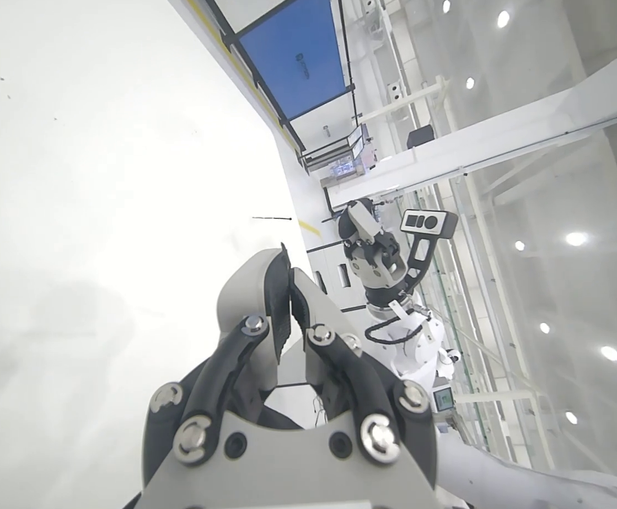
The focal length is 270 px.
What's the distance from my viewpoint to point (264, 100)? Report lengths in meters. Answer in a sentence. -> Point (264, 100) lies at roughly 2.95 m from the camera.
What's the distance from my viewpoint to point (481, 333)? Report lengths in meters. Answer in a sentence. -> Point (481, 333) lies at roughly 4.79 m from the camera.
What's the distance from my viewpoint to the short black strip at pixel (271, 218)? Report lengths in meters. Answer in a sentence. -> The short black strip at pixel (271, 218) lies at roughly 0.56 m from the camera.
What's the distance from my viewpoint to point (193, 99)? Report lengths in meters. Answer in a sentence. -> Point (193, 99) lies at roughly 0.37 m from the camera.
